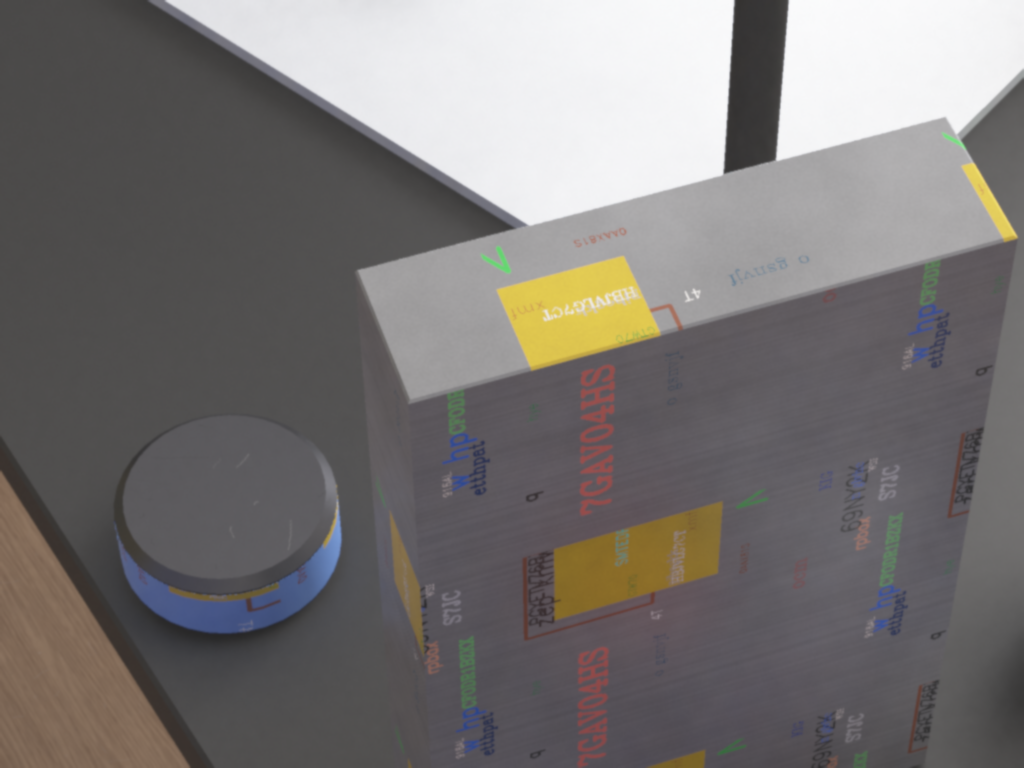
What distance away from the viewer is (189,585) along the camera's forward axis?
1144 mm

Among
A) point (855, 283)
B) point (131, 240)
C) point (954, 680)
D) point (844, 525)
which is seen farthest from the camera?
point (131, 240)

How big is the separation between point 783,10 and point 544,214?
0.232m

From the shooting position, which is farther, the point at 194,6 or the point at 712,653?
the point at 194,6

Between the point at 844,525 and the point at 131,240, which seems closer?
the point at 844,525

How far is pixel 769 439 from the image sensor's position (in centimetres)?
93.6

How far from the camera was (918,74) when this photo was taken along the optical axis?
1.337 metres

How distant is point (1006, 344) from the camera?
4.108ft

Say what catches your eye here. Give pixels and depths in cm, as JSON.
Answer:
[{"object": "can", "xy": [228, 523], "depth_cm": 115.8}]

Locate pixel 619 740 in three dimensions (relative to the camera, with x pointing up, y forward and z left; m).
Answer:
(-0.121, 1.044, -0.036)

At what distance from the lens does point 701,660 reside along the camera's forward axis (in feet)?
3.352

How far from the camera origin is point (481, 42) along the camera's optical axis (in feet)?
4.436

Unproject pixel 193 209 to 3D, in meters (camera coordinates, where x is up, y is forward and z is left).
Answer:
(0.074, 1.303, 0.135)

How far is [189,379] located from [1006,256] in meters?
0.440

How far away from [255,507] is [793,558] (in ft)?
0.831

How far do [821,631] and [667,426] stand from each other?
0.493 ft

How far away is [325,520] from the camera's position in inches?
45.68

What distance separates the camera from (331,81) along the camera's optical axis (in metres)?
1.339
